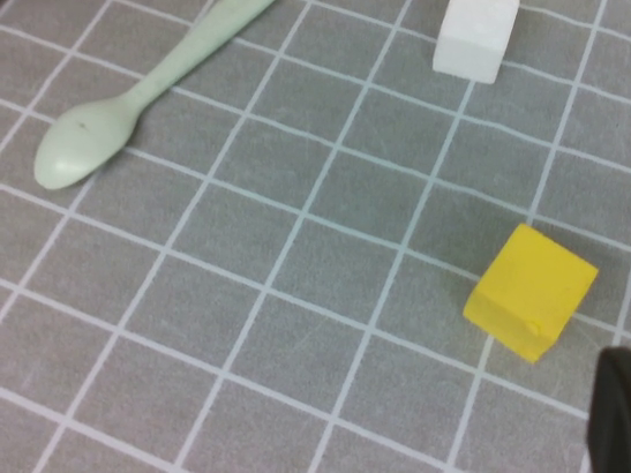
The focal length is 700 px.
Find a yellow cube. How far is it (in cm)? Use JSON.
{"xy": [534, 285], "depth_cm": 26.4}
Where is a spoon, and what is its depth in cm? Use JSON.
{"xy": [90, 132], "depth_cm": 31.2}
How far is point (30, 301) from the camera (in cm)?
29.4
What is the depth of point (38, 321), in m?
0.290
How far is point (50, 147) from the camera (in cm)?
31.0
